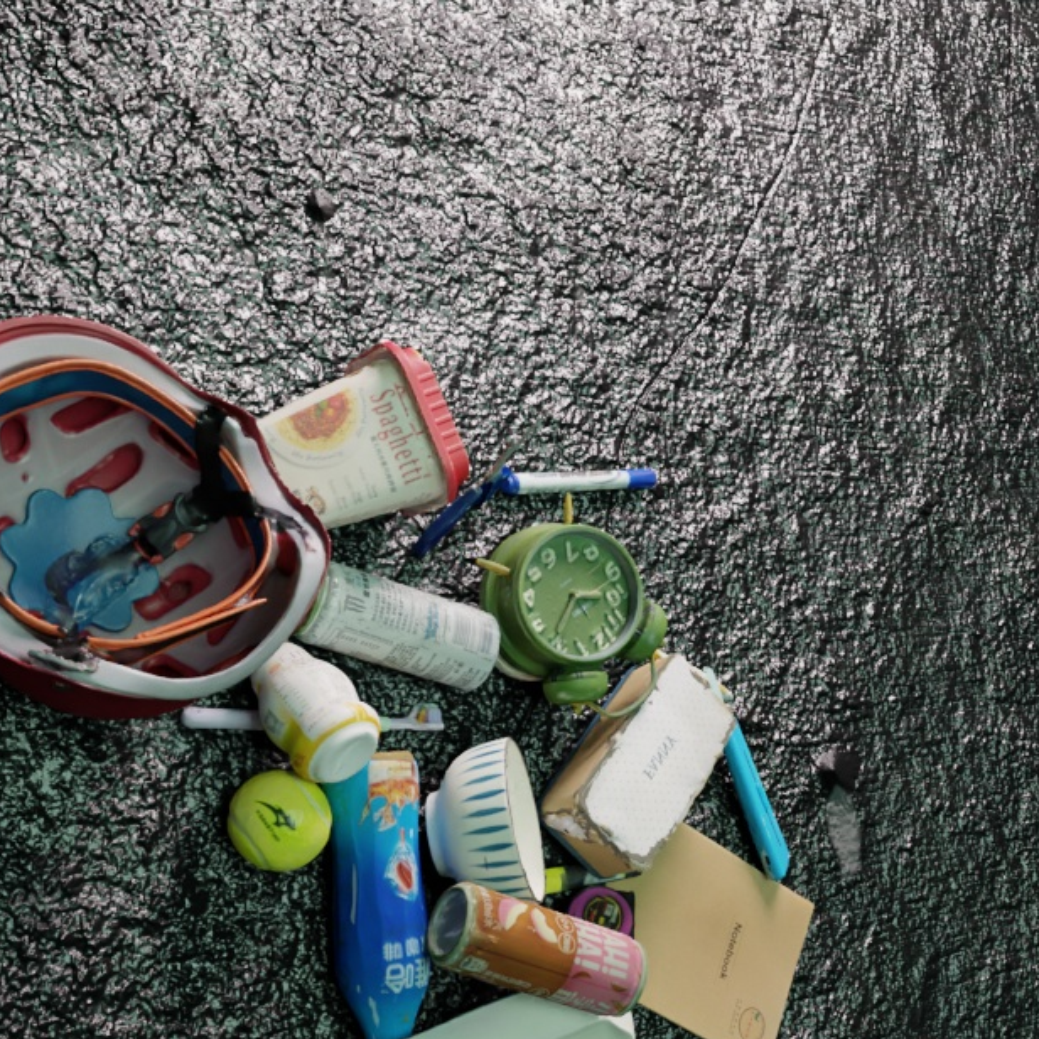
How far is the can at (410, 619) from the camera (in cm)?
106.9
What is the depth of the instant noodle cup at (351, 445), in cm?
104.2
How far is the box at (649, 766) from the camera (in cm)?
117.5
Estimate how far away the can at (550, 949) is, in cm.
103.2
